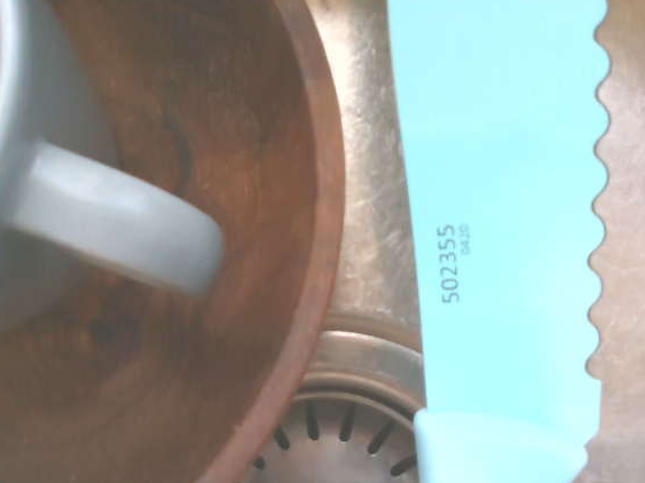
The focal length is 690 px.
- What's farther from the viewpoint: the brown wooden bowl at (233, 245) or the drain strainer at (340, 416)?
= drain strainer
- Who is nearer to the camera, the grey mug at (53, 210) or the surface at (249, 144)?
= grey mug at (53, 210)
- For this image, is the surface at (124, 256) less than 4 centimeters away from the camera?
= No.
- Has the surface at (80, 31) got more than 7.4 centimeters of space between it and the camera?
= Yes.
